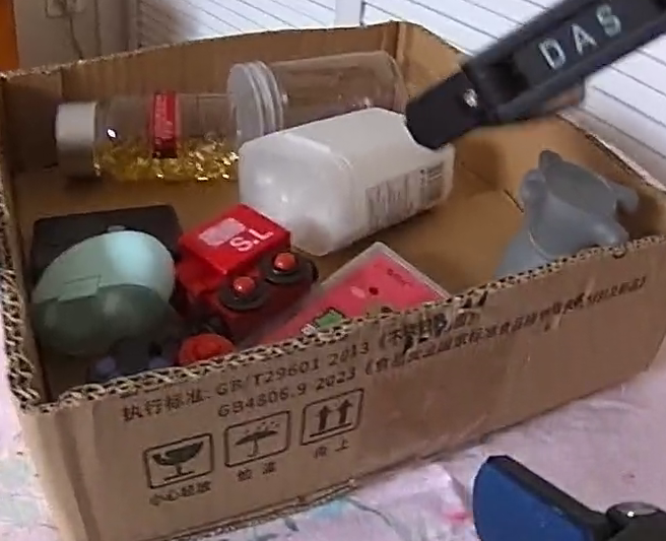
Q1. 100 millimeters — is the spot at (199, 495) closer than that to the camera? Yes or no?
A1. No.

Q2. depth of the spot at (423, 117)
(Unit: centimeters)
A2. About 23.0 centimeters.

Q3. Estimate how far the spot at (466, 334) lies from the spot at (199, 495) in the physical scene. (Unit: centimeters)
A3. About 9.5 centimeters.

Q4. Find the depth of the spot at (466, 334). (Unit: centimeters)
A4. About 23.1 centimeters.

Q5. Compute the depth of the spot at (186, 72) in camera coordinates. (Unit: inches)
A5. About 15.7 inches.

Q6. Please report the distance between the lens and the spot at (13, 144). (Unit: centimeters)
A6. About 37.1 centimeters.

